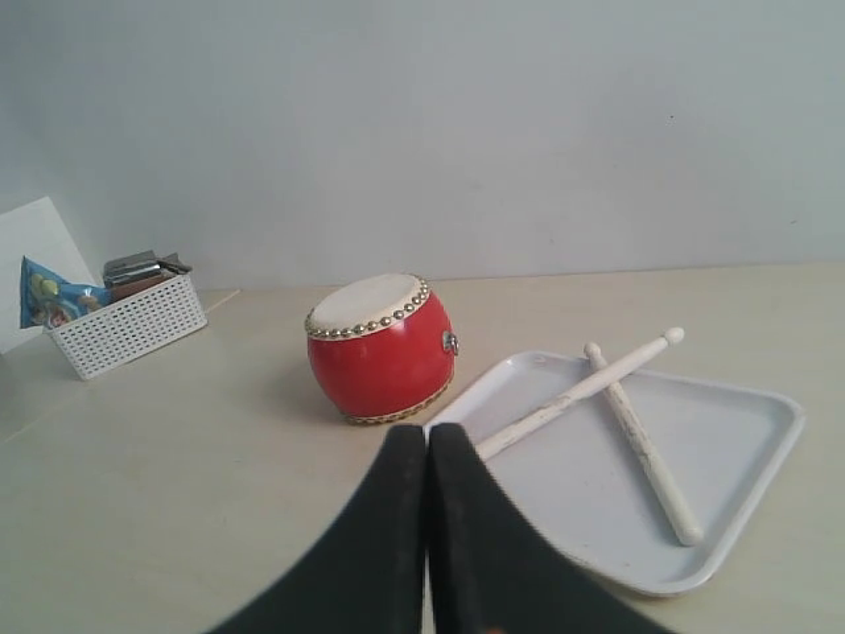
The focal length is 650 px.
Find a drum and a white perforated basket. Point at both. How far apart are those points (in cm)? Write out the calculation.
Drum: at (379, 349), depth ≈ 57.8 cm
White perforated basket: at (131, 328), depth ≈ 101.1 cm
Offset across the image ≈ 41.0 cm
Depth offset = 101.1 − 57.8 = 43.3 cm
Total distance = √(offset across the image² + depth offset²) = √(41.0² + 43.3²) = 59.6 cm
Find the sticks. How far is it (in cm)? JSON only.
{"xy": [581, 391], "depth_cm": 52.2}
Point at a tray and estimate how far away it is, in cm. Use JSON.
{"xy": [740, 515], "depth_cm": 38.4}
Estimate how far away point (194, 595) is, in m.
0.481
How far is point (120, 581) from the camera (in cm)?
52.3
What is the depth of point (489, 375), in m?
0.619
